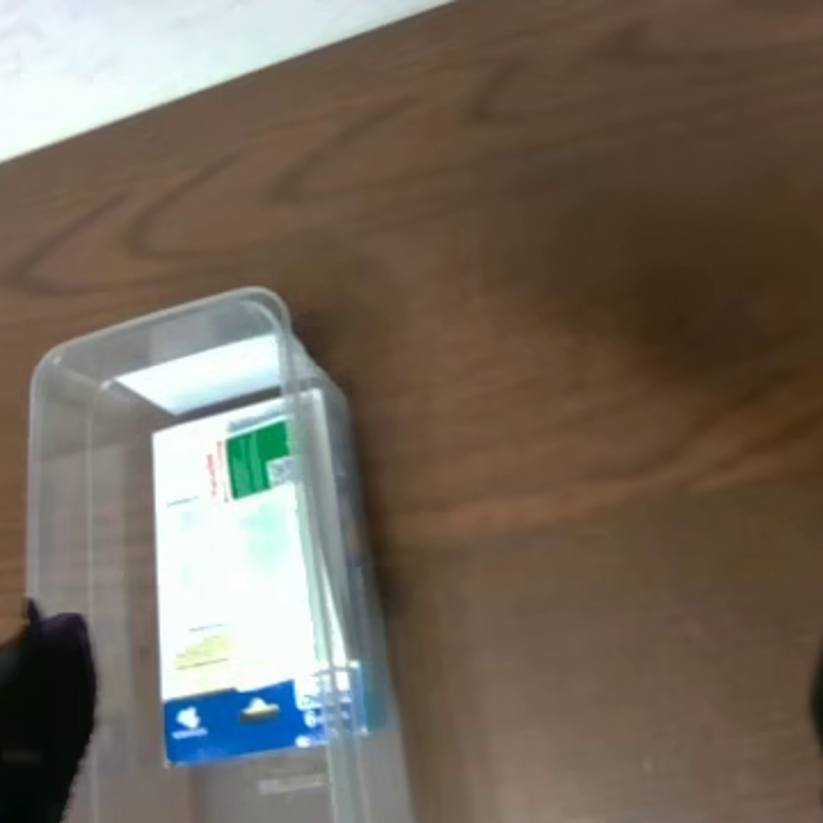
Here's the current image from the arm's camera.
left or right for the container at 222,609
left
Tell me the along-axis distance from the gripper's tips to the container at 222,609. (in m) A rough figure will do.
about 0.21 m
